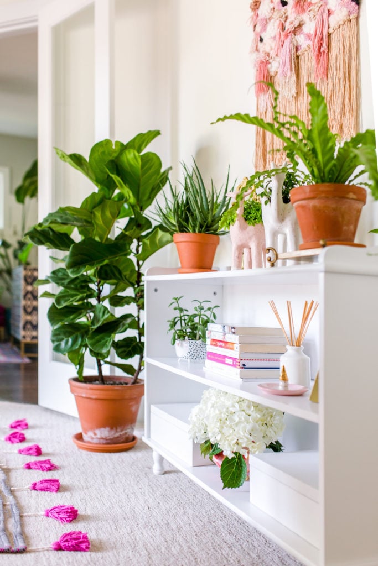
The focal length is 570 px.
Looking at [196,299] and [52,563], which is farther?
[196,299]

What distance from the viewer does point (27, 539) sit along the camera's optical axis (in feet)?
4.99

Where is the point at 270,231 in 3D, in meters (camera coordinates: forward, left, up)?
(1.62, -0.23, 0.15)

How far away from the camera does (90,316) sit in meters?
2.67

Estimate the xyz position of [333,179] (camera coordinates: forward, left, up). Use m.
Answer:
(1.29, -0.33, 0.24)

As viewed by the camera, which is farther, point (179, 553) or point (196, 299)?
point (196, 299)

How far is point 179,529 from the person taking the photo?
1605mm

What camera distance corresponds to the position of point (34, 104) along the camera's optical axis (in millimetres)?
6254

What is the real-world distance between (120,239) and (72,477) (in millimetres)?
1001

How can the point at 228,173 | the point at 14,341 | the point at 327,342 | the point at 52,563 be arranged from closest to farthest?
1. the point at 327,342
2. the point at 52,563
3. the point at 228,173
4. the point at 14,341

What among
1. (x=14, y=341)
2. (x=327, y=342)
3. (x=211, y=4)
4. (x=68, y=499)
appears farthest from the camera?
(x=14, y=341)

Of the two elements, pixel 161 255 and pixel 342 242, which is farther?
pixel 161 255

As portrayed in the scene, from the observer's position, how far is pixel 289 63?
73.1 inches

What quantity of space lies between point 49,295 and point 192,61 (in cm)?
133

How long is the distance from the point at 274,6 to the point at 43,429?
211 cm

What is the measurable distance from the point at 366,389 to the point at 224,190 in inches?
50.2

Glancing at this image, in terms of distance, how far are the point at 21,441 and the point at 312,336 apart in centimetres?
145

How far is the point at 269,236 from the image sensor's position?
1626 millimetres

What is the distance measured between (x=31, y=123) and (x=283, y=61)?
224 inches

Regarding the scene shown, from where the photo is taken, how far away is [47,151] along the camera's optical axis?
3277mm

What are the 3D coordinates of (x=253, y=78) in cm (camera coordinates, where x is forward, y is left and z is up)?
(220, -25, 79)

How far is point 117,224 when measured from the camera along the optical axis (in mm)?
2887

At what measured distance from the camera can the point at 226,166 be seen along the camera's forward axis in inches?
95.2
